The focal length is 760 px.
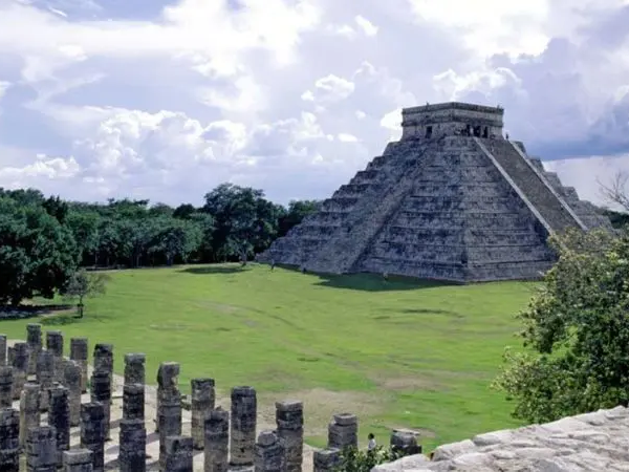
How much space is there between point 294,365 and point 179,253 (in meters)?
37.8

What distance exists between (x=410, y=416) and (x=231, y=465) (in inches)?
169

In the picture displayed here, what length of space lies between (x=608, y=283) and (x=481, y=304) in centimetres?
2152

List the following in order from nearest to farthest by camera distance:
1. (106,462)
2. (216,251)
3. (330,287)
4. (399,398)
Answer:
1. (106,462)
2. (399,398)
3. (330,287)
4. (216,251)

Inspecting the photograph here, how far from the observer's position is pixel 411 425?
1616 centimetres

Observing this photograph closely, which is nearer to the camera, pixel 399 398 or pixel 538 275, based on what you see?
pixel 399 398

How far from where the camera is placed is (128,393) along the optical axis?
15.5 meters

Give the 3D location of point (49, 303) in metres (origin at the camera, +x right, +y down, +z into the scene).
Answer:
(-12.26, 3.13, 34.88)

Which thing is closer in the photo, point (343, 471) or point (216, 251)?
point (343, 471)

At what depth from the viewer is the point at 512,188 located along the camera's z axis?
5056cm

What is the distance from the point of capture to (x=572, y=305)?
42.8 feet

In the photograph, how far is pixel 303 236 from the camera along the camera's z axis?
56625 millimetres

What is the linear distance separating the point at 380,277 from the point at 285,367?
24.0 meters

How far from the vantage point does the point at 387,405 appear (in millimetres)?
17823

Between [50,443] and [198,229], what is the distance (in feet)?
163

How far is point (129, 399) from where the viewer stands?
1551 centimetres

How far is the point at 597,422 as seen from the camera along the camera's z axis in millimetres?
5818

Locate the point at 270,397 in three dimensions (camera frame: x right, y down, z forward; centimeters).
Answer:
(-106, 392, 1849)

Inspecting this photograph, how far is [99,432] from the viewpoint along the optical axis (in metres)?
13.7

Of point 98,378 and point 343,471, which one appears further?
point 98,378

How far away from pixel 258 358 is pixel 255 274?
26.7 metres

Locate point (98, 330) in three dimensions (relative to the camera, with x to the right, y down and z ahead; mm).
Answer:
(-7936, 3478, 27656)

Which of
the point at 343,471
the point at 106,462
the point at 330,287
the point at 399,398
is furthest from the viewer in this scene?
the point at 330,287
